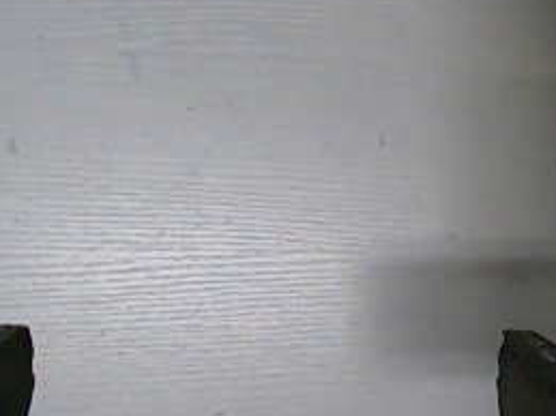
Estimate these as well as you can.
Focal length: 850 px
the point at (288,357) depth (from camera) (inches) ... 14
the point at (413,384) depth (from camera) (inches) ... 14
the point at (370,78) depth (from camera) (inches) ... 16
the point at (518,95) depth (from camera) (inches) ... 16
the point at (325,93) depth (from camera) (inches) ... 16
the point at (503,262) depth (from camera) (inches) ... 15
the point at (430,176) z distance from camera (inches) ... 16
